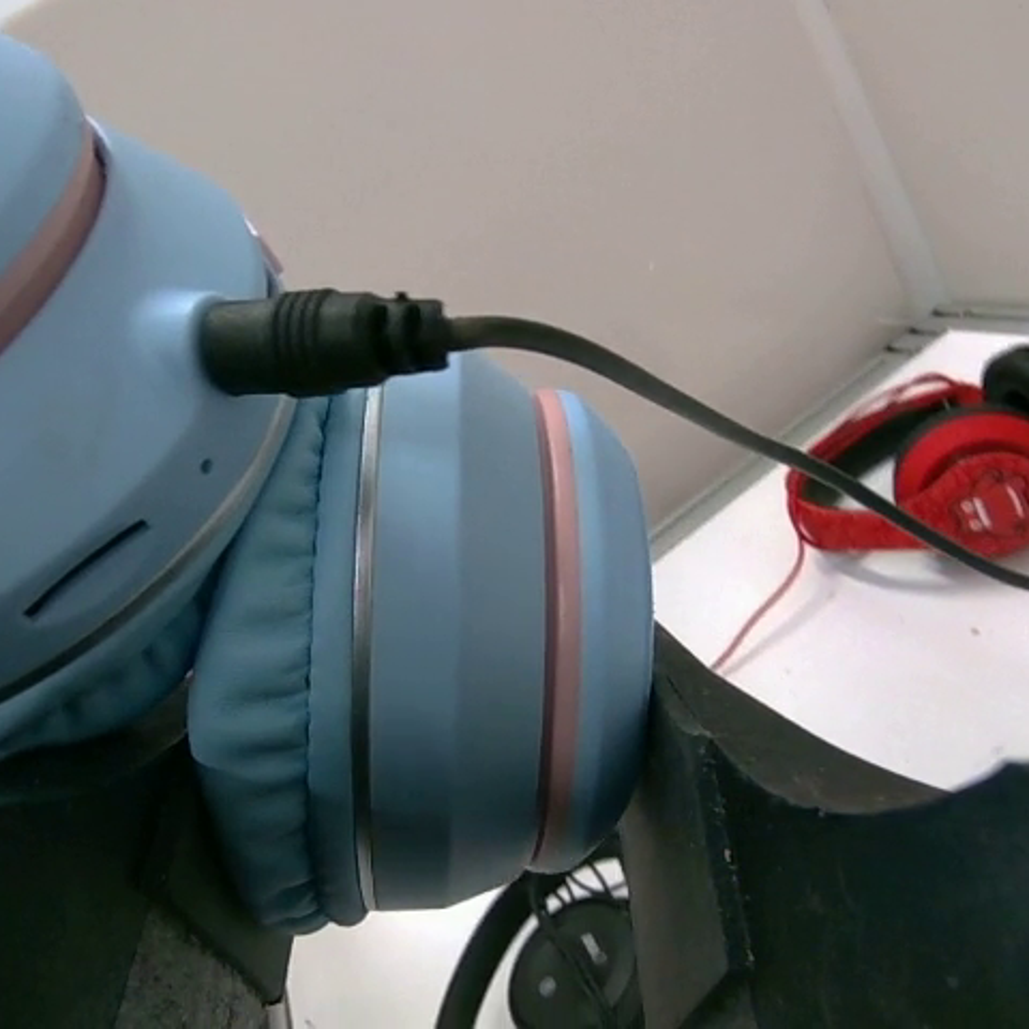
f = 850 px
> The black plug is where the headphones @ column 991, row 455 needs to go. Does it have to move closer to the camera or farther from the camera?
closer
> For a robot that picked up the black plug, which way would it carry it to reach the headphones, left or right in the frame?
right
